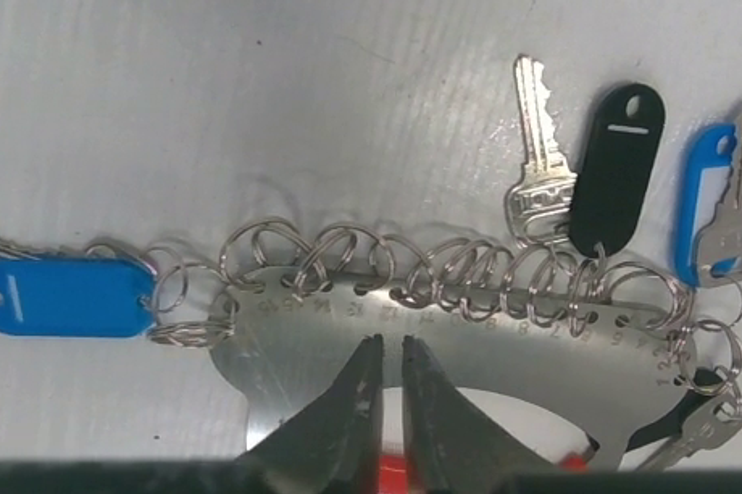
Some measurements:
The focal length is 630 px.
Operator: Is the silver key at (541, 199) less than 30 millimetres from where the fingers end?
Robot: no
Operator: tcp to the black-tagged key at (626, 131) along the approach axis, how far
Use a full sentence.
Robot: In the pointing direction, the distance still to close between the jaws and the black-tagged key at (626, 131) is 56 millimetres.
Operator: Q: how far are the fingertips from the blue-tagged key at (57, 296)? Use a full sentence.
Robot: The blue-tagged key at (57, 296) sits 90 millimetres from the gripper's fingertips.
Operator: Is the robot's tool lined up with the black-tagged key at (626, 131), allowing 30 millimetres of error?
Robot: no
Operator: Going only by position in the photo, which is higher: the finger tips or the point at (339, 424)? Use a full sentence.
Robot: In the photo, the finger tips appear higher than the point at (339, 424).
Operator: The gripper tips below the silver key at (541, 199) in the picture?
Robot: Yes.
